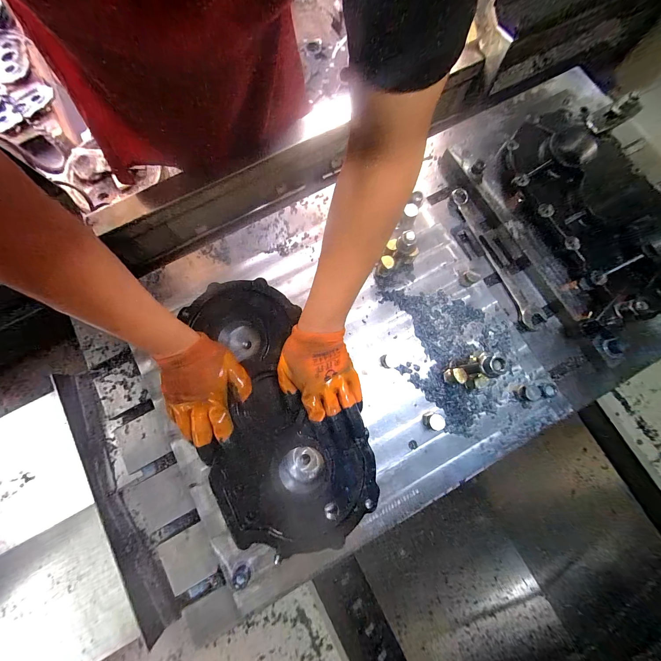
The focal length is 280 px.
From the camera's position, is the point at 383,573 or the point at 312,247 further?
the point at 383,573

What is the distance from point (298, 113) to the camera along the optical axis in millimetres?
665

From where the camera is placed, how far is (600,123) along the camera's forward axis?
52.7cm

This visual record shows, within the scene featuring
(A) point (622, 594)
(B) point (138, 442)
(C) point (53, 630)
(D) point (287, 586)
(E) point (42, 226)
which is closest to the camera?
(E) point (42, 226)

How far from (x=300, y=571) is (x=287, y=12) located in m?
1.017

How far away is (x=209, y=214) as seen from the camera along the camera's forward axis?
0.765 m

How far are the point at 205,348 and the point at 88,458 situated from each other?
1.349 ft

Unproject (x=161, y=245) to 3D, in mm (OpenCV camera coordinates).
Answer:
(-438, -221, 727)

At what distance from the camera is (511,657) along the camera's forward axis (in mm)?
707

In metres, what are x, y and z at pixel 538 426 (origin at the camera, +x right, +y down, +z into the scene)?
(0.338, 0.156, 0.455)

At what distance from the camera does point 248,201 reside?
0.792 metres

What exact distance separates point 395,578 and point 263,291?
2.871ft

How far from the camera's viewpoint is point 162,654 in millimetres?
780

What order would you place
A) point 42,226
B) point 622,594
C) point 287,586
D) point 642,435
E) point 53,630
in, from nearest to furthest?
point 42,226 → point 287,586 → point 53,630 → point 622,594 → point 642,435

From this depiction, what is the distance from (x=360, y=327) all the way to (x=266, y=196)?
0.542 meters

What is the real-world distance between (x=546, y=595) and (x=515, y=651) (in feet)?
0.513

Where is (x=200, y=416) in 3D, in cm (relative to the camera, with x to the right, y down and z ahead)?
(-18.3, 12.2, 39.4)

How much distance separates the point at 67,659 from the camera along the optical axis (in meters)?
0.532

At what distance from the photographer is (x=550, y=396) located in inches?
17.68

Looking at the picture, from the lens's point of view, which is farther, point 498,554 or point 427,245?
point 498,554

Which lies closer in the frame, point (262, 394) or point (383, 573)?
point (262, 394)

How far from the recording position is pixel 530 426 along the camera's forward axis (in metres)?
0.457

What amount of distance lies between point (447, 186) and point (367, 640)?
4.363 ft
